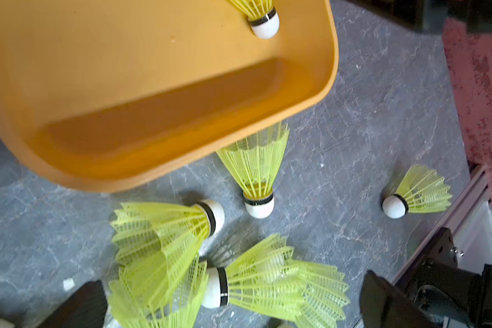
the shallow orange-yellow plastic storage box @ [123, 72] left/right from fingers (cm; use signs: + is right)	-8.1
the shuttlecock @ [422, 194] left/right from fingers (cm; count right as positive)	24.5
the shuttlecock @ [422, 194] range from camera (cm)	37.0
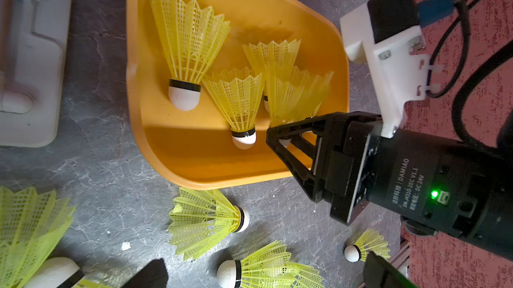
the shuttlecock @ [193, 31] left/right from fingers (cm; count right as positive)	-5.5
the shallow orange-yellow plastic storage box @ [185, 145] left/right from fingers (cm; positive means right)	-7.9
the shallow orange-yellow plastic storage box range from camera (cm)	20.5
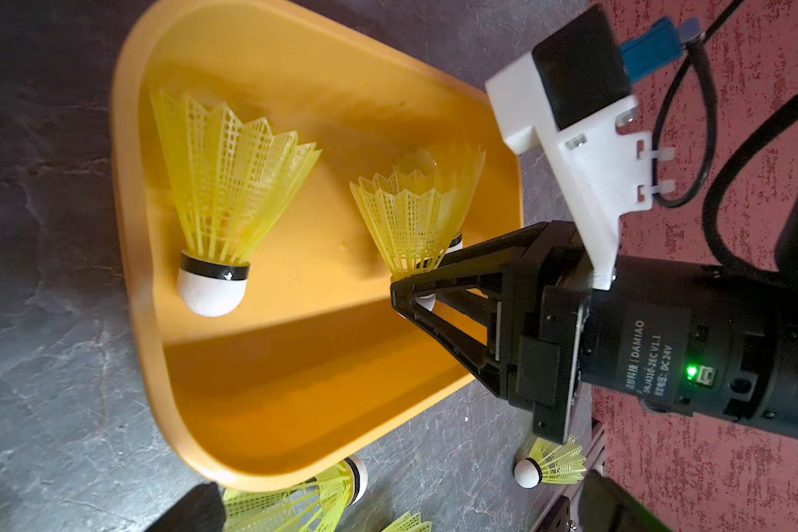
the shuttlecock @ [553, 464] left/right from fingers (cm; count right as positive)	17.2
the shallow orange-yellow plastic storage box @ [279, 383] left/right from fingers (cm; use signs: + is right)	-6.6
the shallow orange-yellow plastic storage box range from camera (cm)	20.1
